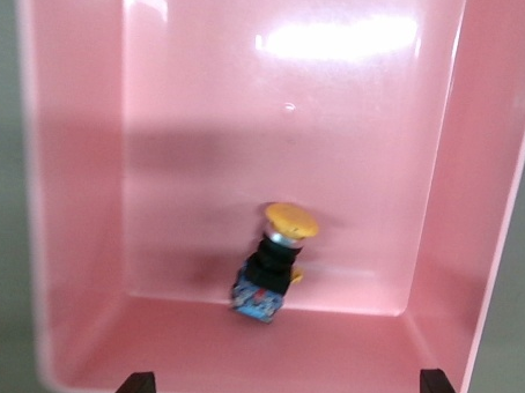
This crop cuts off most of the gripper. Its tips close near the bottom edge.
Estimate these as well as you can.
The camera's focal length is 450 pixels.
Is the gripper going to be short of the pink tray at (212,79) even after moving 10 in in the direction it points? No.
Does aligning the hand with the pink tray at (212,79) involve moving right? No.
